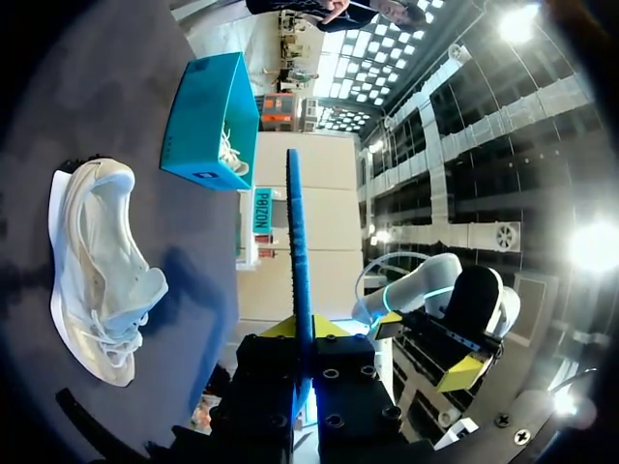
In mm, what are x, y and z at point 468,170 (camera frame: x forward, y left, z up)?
(3819, -4111, 1696)

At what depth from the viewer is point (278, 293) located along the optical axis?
2189 mm

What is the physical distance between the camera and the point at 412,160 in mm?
5585

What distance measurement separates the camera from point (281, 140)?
2.543 m

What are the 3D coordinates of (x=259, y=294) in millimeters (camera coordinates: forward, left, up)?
(2167, 531, -637)

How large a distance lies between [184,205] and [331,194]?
7.045ft

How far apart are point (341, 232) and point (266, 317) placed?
1310 millimetres

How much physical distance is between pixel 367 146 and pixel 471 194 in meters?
5.172

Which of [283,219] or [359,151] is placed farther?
[359,151]

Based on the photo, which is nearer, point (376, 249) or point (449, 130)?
point (449, 130)

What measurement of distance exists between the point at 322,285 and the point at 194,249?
1864mm

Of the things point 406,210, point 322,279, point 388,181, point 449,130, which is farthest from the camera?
point 388,181

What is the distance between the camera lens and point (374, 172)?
7648 millimetres

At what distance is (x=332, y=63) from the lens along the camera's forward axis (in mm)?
4911

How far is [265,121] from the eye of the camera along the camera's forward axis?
3.626 metres

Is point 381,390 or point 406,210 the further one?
point 406,210

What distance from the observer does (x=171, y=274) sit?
15.54 inches

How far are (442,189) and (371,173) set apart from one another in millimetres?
3518

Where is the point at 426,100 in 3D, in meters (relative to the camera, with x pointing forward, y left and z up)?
(4.562, -3.737, 4.325)

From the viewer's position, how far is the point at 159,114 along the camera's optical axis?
0.273 meters

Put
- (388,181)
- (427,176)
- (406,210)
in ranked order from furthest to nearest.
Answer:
(388,181)
(406,210)
(427,176)

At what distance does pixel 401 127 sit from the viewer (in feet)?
19.689

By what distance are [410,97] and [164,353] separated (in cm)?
827.7
